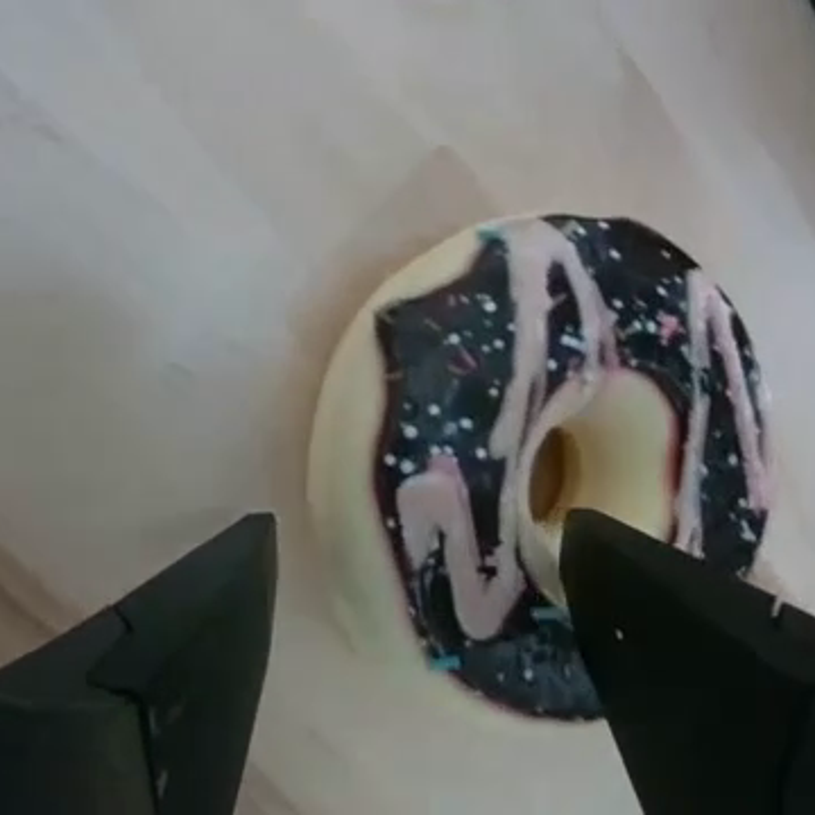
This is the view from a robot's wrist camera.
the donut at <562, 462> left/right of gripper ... right
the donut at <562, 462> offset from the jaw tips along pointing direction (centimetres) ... 2.1
